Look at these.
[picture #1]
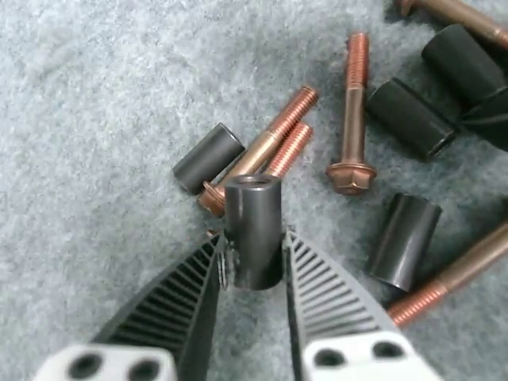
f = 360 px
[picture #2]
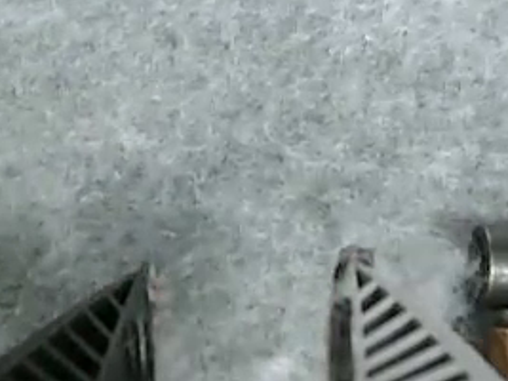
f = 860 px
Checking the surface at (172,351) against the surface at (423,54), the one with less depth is the surface at (172,351).
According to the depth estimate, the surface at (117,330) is 4.7 in from the camera.
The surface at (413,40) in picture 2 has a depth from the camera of 8.4 in.
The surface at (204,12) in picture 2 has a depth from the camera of 8.5 in.
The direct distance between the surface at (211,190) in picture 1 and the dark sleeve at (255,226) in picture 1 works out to 1.8 in.
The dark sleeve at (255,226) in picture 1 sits 4.8 in from the camera.
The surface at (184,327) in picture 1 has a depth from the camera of 3.5 in.
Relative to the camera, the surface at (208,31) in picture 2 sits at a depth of 8.4 in.
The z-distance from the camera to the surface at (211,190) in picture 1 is 6.3 in.
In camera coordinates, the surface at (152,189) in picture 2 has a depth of 7.6 in.
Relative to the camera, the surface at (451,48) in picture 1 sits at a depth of 5.6 in.
